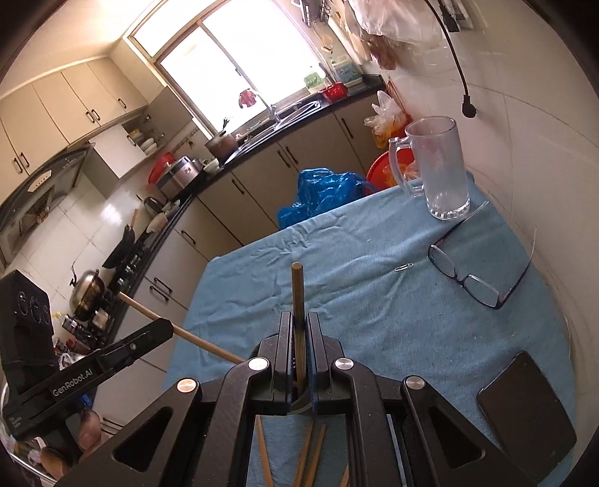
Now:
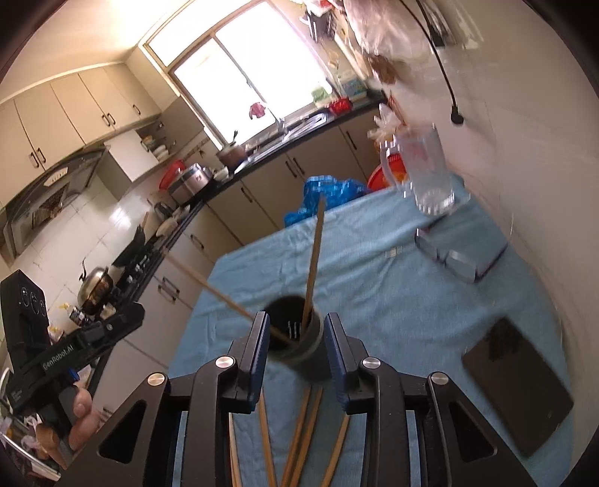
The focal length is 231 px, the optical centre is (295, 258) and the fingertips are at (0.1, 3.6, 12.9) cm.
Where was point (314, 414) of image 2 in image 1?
[317, 452]
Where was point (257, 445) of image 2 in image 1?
[258, 478]
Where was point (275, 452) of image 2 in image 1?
[278, 486]
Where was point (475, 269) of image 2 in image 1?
[497, 294]
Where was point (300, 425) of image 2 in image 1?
[303, 462]
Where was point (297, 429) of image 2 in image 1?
[300, 465]
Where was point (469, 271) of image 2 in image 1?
[490, 295]
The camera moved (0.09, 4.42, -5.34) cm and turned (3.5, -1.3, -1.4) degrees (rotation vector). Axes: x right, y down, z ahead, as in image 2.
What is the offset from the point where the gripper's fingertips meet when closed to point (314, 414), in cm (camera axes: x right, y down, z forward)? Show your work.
Same point in image 1: (317, 452)
Lens distortion: too large to triangulate
Estimated depth ≈ 23.4 cm
Right of the camera ≈ 2.3 cm
Down from the camera ≈ 19.1 cm
Offset = (right, down, depth) − fingertips = (2.3, 19.1, 23.4) − (0.1, 3.6, 12.9) = (2.2, 15.5, 10.5) cm
Between the fingers? no
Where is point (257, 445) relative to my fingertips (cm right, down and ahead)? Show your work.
Same point in image 1: (258, 478)
Lens distortion: too large to triangulate
Estimated depth ≈ 23.2 cm
Right of the camera ≈ -5.2 cm
Down from the camera ≈ 25.2 cm
Offset = (right, down, depth) − fingertips = (-5.2, 25.2, 23.2) − (0.1, 3.6, 12.9) = (-5.3, 21.6, 10.3) cm
Between the fingers? no
